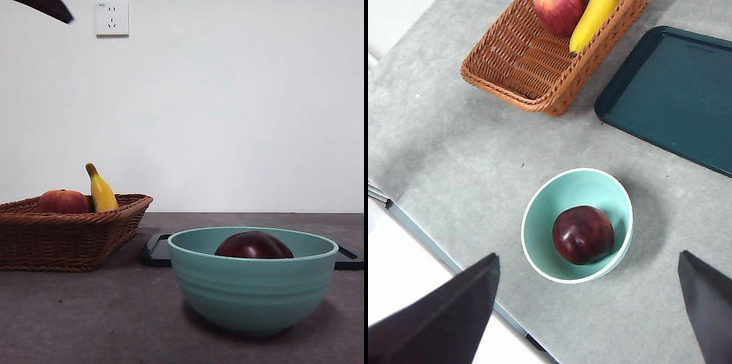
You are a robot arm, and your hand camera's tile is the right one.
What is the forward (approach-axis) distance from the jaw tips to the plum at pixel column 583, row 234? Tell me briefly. About 7.4 inches along the axis.
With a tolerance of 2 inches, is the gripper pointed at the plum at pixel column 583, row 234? Nope
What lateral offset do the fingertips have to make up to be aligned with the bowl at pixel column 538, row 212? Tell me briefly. About 2.2 inches to the left.
